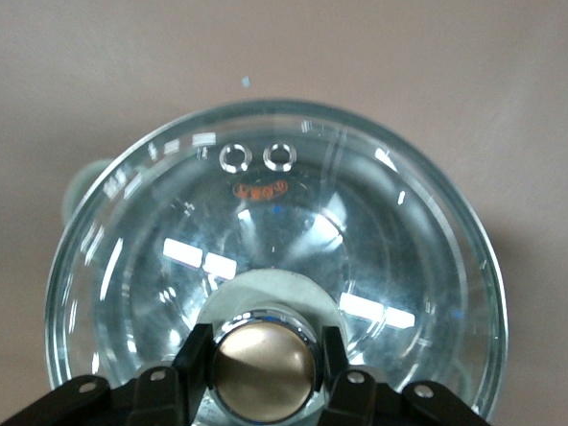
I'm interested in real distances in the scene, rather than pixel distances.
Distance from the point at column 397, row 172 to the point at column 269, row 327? 9.0 cm
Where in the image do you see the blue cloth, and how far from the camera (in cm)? This image doesn't seem to have a blue cloth in it.
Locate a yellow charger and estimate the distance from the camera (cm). I can't answer that: there isn't a yellow charger in the photo.
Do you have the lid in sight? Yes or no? Yes
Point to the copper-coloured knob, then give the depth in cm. column 265, row 369, 13.3 cm
